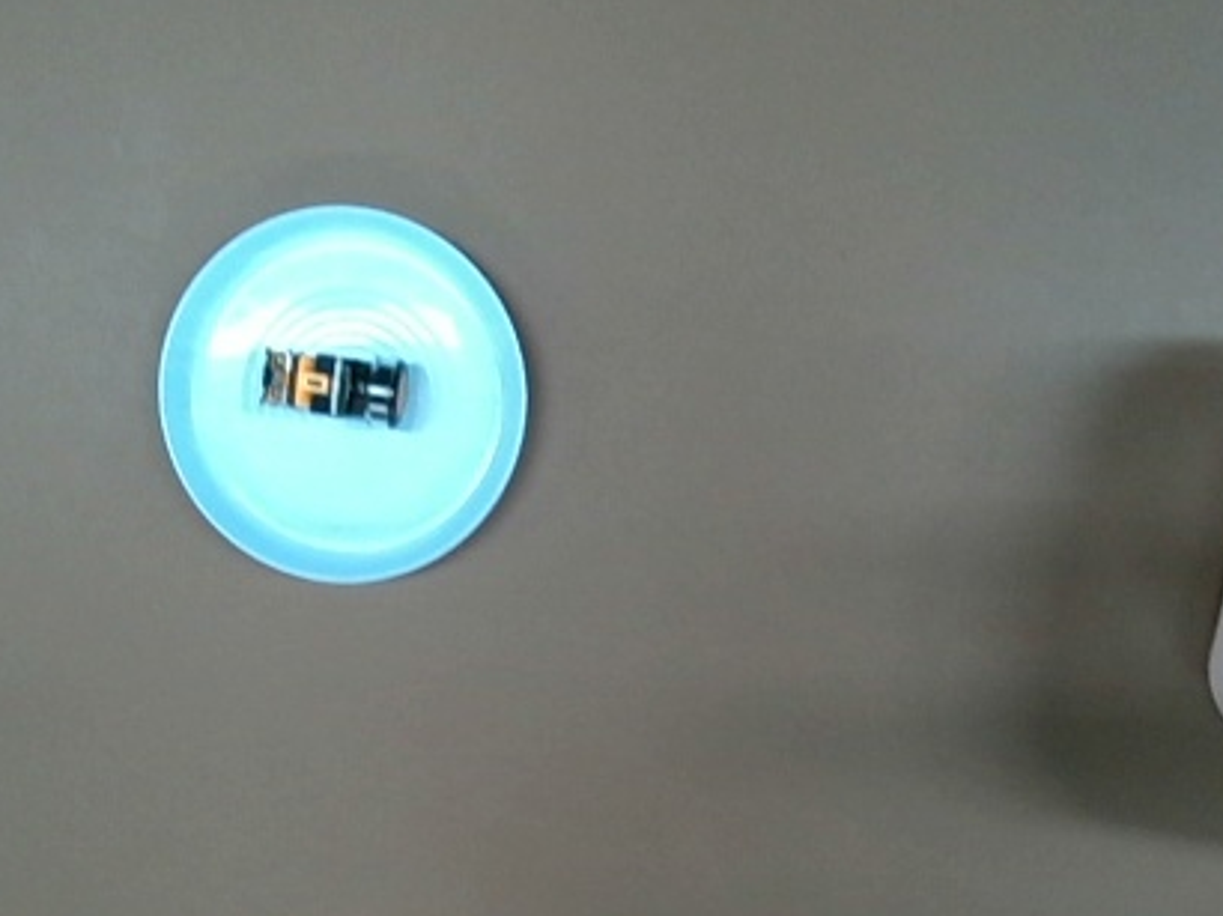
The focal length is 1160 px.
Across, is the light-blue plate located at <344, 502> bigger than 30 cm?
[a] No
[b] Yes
[a]
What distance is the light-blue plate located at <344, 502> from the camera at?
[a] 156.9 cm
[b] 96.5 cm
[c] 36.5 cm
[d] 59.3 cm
[d]
